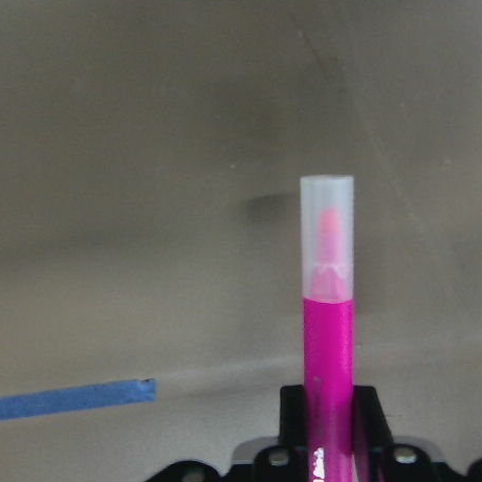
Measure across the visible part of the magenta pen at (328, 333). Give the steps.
Physical size ~ 1.4 cm
Opposite edges: (304, 333), (352, 333)
Size in pixels = 352 - 304 = 48 px
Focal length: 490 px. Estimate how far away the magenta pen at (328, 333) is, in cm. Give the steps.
Depth = focal length * physical size / size in pixels = 490 * 1.4 / 48 = 14.3 cm
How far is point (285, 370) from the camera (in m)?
0.192
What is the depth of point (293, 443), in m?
0.118
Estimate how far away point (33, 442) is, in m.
0.200
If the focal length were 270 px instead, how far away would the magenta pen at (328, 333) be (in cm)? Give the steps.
Depth = focal length * physical size / size in pixels = 270 * 1.4 / 48 = 7.9 cm
